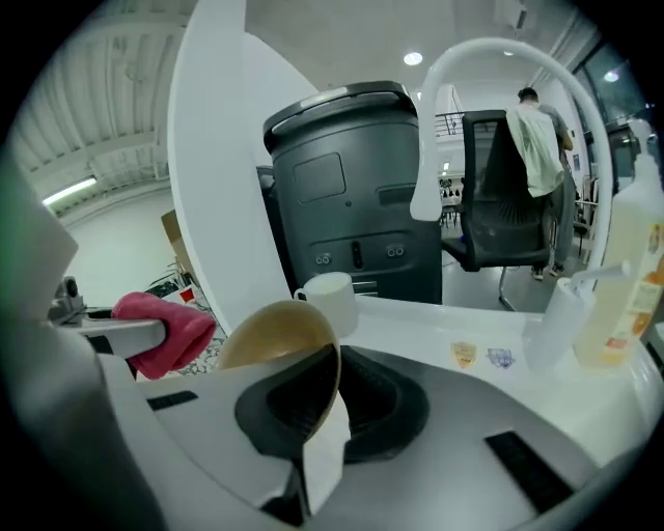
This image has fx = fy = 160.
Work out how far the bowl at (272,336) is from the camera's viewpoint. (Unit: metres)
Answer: 0.14 metres
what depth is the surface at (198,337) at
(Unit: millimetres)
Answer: 128 millimetres
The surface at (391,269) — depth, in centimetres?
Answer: 48 centimetres
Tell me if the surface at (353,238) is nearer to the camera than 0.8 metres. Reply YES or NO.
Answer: YES
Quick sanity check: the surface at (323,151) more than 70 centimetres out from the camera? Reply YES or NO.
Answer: NO
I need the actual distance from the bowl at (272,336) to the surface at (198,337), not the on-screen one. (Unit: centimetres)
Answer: 8 centimetres
